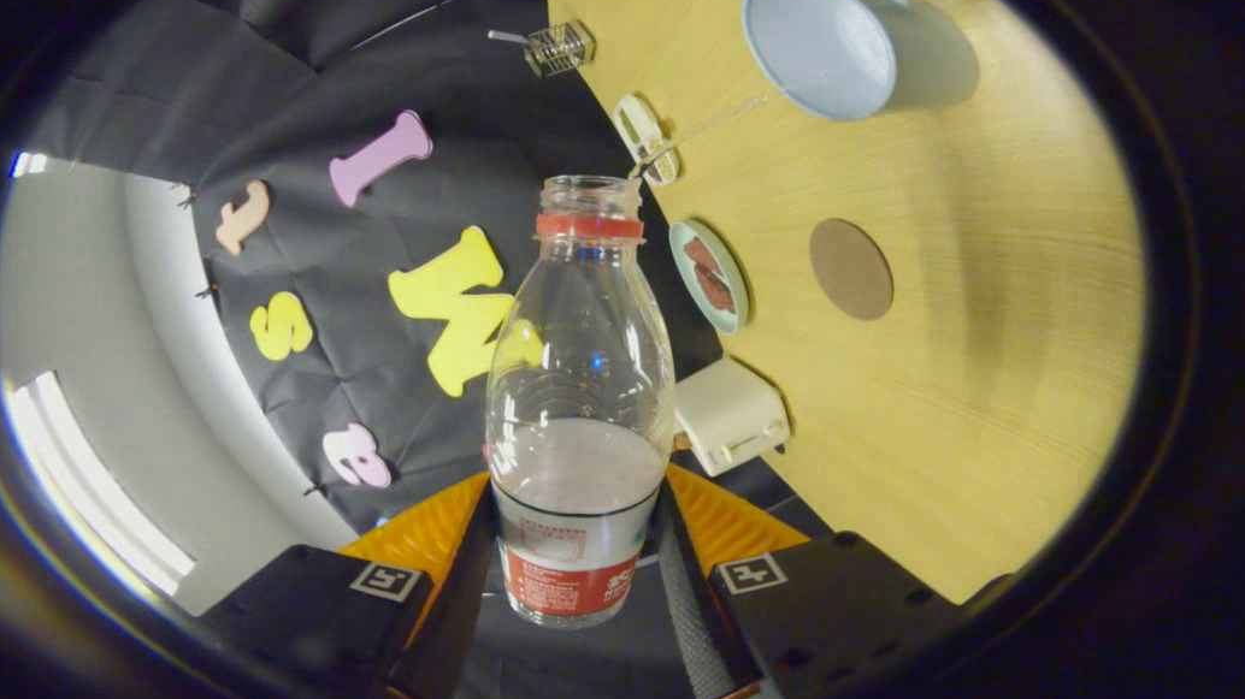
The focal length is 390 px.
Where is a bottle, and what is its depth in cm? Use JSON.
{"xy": [582, 374], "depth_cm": 10.2}
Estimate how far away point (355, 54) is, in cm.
68.7
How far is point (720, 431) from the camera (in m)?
0.54
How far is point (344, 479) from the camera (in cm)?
86.7
